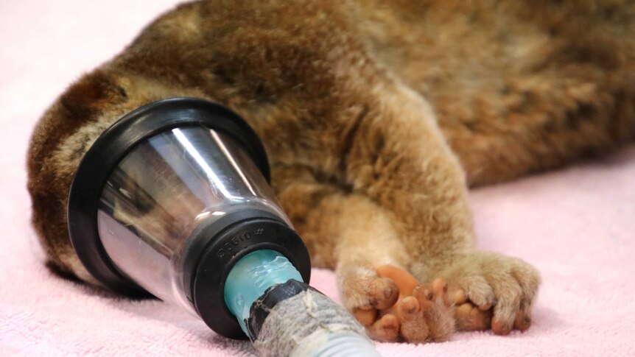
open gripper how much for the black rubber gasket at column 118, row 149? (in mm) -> Somewhere near 54 millimetres.
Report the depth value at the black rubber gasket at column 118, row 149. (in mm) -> That's 278 millimetres.
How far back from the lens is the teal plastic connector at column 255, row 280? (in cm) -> I'd say 25.3 centimetres.
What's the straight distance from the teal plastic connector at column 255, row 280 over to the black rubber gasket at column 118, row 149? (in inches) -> Straight line: 2.2 inches.
